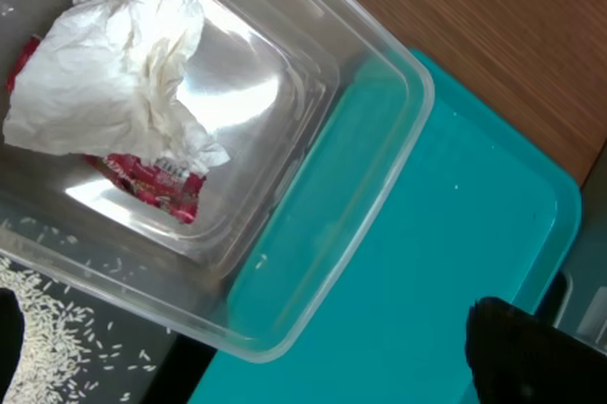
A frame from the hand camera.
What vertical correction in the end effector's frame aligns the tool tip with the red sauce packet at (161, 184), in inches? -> Down 2.6in.
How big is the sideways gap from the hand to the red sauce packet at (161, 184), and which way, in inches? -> Left 2.0in.
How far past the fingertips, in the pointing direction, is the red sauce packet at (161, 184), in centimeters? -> 16.7cm.
